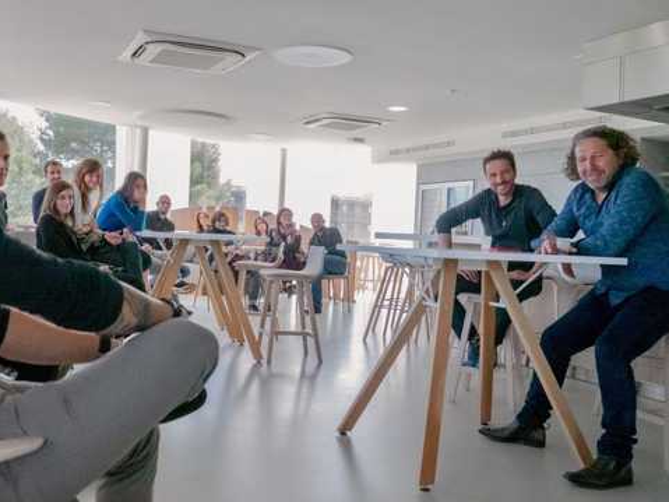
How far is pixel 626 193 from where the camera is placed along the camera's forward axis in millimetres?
2258

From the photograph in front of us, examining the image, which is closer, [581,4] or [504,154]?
[504,154]

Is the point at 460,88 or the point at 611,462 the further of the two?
the point at 460,88

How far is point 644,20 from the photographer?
4454mm

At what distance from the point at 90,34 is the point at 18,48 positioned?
912 mm

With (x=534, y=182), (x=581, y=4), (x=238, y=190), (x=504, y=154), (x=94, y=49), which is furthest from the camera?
(x=238, y=190)

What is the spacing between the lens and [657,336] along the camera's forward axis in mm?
2225

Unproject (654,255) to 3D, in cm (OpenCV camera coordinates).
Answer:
(114, 2, 227)

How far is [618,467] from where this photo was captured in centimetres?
216

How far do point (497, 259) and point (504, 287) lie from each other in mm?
209

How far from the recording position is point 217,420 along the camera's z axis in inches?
103

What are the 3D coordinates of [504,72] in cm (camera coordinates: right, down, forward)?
(156, -164, 574)

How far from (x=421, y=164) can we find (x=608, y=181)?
321 inches

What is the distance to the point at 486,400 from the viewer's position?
9.03 feet

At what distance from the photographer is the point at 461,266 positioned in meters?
2.68

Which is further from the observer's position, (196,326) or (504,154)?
(504,154)

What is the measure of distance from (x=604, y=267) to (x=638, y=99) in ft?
10.0

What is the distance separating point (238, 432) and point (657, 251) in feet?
5.64

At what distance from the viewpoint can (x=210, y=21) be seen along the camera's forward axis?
14.9 ft

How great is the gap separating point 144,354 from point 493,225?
2775 mm

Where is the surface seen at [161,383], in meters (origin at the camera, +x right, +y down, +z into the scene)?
(-0.25, 0.19, 0.88)

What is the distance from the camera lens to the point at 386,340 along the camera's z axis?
5.26m

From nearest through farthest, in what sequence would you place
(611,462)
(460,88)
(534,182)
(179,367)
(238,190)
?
(179,367)
(611,462)
(460,88)
(534,182)
(238,190)
